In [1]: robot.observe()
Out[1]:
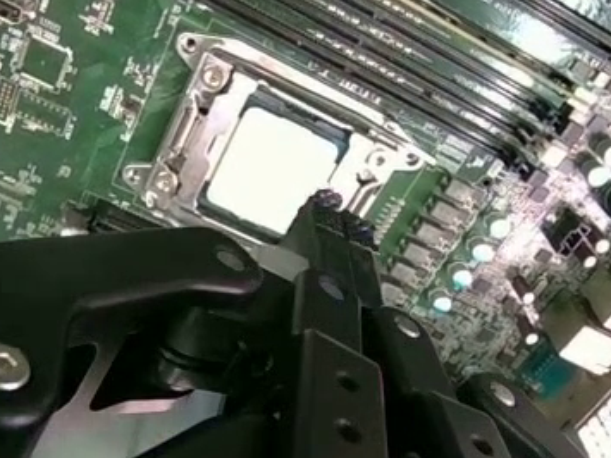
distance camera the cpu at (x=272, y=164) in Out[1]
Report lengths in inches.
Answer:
roughly 10.3 in
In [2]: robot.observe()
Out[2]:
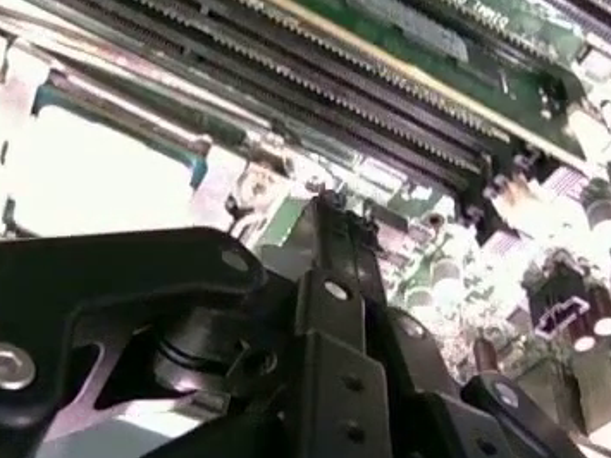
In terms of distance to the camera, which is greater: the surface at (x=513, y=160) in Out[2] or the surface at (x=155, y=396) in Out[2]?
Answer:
the surface at (x=513, y=160) in Out[2]
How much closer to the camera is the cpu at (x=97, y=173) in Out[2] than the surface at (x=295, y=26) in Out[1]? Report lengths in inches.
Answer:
3.1 in
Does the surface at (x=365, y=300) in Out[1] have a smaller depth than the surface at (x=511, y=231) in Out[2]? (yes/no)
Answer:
yes
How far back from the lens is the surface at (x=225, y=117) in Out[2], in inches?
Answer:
roughly 6.3 in
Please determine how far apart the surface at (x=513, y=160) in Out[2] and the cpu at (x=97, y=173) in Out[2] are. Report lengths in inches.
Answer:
roughly 3.8 in
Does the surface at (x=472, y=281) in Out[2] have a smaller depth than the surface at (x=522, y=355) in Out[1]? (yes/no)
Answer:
yes
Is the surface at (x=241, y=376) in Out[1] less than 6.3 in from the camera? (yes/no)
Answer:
yes
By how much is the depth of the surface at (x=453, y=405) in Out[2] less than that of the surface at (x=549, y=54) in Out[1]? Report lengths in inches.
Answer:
6.1 in
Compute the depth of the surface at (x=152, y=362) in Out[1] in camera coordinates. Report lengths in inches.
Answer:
roughly 4.1 in
